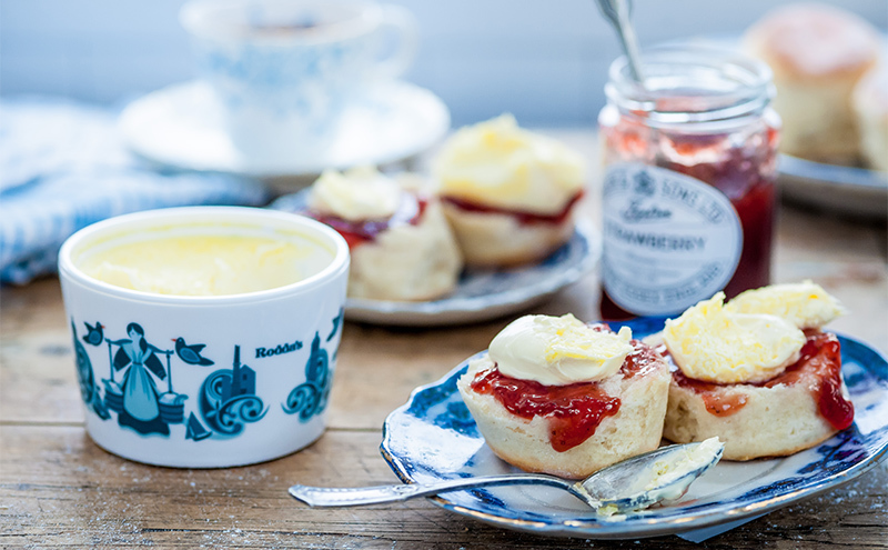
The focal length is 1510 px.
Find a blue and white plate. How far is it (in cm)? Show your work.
Pixel: (477, 285)
Opposite edges: (346, 300), (595, 265)
Size in pixels = sqrt((595 - 346)^2 + (300 - 265)^2) = 251 px
Physical size: about 9.9 cm
Distance from the camera = focal length * physical size / size in pixels = 1510 * 9.9 / 251 = 59.6 cm
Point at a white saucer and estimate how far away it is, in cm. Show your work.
Pixel: (354, 143)
Opposite edges: (121, 132), (447, 128)
Size in pixels = sqrt((447 - 121)^2 + (132 - 128)^2) = 326 px
Physical size: about 16.2 cm
Distance from the camera = focal length * physical size / size in pixels = 1510 * 16.2 / 326 = 75.0 cm
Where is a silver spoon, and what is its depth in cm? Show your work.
Pixel: (593, 491)
Opposite edges: (296, 498), (719, 458)
Size in pixels = sqrt((719 - 296)^2 + (498 - 458)^2) = 425 px
Physical size: about 12.3 cm
Distance from the camera = focal length * physical size / size in pixels = 1510 * 12.3 / 425 = 43.7 cm
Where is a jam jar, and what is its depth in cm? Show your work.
Pixel: (687, 180)
Opposite edges: (667, 313), (705, 49)
Size in pixels = sqrt((705 - 667)^2 + (313 - 49)^2) = 267 px
Physical size: about 9.7 cm
Distance from the camera = focal length * physical size / size in pixels = 1510 * 9.7 / 267 = 54.9 cm
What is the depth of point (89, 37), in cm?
97.6
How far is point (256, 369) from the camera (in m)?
0.478
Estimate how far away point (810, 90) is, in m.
0.730
